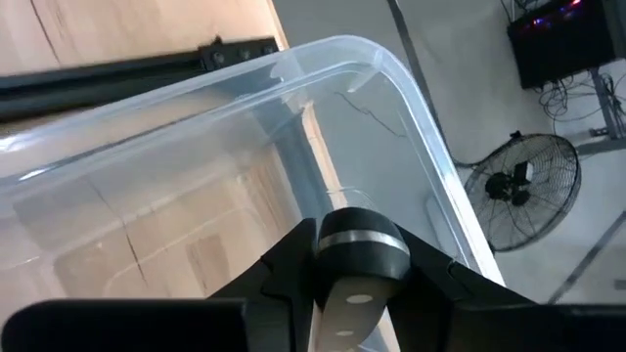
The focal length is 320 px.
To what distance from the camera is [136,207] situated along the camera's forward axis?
209mm

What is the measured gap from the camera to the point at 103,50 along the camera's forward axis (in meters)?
0.201

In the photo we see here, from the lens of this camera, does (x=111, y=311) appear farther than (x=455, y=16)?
No

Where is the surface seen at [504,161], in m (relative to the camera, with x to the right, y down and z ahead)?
(0.818, -0.075, 1.361)

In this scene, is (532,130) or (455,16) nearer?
(455,16)

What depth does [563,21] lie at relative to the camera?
6.282 ft

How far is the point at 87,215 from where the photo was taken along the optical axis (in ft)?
0.642

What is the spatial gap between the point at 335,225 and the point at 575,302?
2.836 meters

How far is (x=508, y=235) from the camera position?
47.51 inches

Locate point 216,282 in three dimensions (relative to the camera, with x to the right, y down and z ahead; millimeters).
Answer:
(-71, 74, 228)

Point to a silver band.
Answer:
(360,237)

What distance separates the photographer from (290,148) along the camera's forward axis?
26.7 cm

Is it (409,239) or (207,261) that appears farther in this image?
(207,261)

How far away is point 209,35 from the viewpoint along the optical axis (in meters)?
0.233

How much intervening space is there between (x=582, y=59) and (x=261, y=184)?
96.03 inches

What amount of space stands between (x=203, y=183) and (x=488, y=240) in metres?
1.310

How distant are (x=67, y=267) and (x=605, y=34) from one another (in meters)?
2.560

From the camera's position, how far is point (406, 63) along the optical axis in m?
1.611
